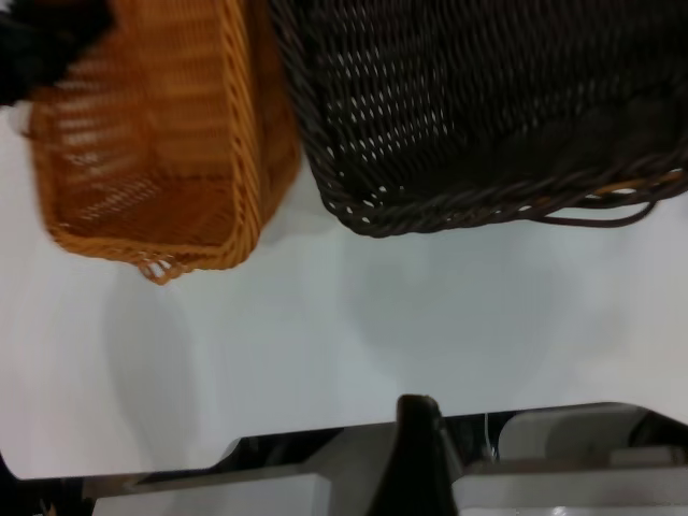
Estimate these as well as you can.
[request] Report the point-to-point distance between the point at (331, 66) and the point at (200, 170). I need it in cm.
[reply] 16.7 cm
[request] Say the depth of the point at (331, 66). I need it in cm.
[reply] 36.2 cm
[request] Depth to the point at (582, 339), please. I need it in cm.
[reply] 36.2 cm
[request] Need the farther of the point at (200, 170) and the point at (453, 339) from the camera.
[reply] The point at (200, 170)
